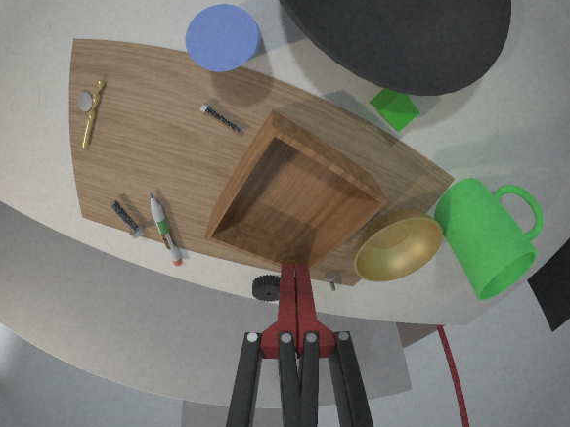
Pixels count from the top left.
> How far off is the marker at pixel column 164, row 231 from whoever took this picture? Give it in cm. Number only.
23.0
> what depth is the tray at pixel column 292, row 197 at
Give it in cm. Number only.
22.1
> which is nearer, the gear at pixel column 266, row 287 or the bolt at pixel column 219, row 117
bolt
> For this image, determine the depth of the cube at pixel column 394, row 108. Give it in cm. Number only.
14.6
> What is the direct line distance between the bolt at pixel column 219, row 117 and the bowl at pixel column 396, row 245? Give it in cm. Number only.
24.5
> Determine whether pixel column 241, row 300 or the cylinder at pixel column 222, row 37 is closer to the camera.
cylinder at pixel column 222, row 37
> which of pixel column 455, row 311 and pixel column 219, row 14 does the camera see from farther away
pixel column 455, row 311
